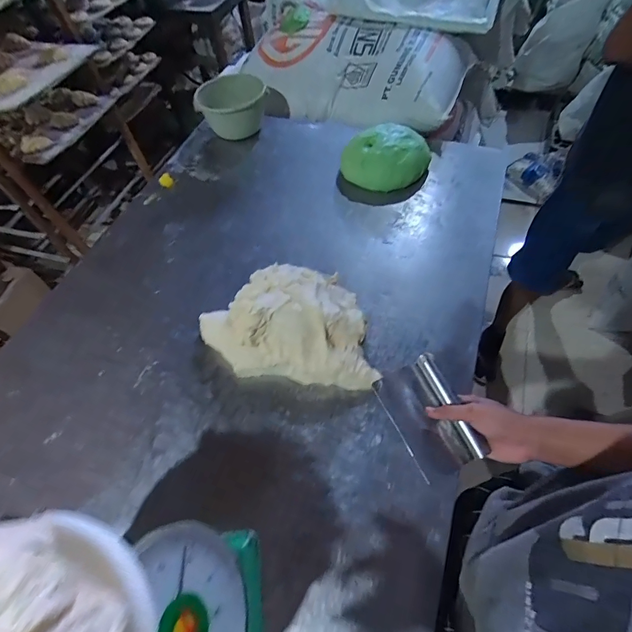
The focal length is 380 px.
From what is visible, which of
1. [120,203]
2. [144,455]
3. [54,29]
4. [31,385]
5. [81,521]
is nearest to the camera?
[81,521]

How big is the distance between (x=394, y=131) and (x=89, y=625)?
3.288ft

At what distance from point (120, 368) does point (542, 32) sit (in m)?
2.451

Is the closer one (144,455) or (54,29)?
(144,455)

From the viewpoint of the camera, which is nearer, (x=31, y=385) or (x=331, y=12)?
(x=31, y=385)

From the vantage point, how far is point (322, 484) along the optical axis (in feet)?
1.910

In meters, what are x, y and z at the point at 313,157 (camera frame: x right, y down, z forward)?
(-0.008, -0.408, 0.966)

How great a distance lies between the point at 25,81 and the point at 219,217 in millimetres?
938

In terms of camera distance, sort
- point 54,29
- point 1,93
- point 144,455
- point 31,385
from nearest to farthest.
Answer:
1. point 144,455
2. point 31,385
3. point 1,93
4. point 54,29

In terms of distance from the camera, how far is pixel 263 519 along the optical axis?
56.1 cm

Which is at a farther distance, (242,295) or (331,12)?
(331,12)

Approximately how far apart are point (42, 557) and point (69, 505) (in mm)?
373

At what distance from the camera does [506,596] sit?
35.4cm

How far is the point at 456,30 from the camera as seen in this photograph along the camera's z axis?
1.119 m

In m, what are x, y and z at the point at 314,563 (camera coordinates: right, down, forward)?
(-0.002, 0.353, 0.536)

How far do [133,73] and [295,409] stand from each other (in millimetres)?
2066

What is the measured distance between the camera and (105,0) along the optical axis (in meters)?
1.557

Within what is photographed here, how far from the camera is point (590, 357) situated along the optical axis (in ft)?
5.050

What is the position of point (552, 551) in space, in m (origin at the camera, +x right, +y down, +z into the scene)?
(0.198, 0.197, 0.315)

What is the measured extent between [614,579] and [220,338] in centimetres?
59.6

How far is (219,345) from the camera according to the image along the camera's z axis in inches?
27.62

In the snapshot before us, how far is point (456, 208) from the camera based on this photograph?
87.5cm

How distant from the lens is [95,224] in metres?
2.304
